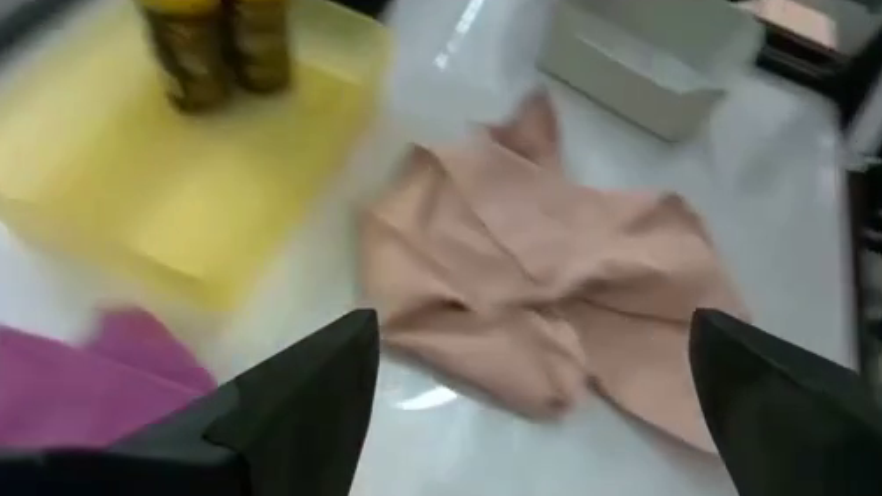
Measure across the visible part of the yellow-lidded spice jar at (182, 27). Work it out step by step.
True span ≈ 4.8 cm
Opposite edges: (152, 38), (219, 14)
Apparent span = √((219 − 152)² + (38 − 14)²) = 71 px
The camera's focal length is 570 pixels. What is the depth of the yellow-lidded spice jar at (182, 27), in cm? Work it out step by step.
Depth = focal length × true span ÷ apparent span = 570 × 4.8 ÷ 71 = 38.5 cm
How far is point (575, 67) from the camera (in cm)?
55.1
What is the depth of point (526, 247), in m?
0.423
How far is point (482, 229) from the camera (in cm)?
41.5
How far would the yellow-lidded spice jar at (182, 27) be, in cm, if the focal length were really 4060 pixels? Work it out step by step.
Depth = focal length × true span ÷ apparent span = 4060 × 4.8 ÷ 71 = 274.5 cm
